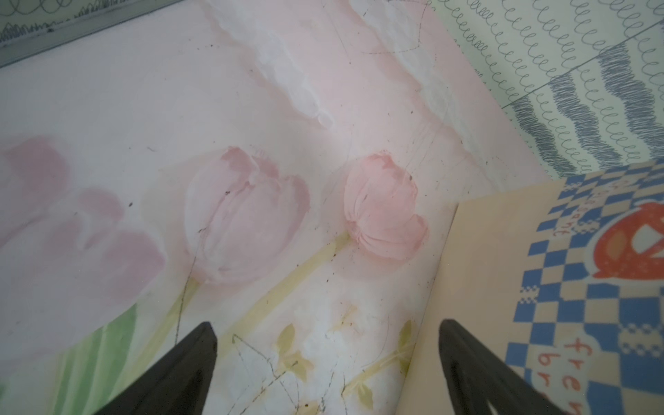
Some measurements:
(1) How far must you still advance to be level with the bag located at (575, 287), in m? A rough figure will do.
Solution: 0.03 metres
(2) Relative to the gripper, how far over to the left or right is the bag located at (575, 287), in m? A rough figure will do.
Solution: Right by 0.13 metres
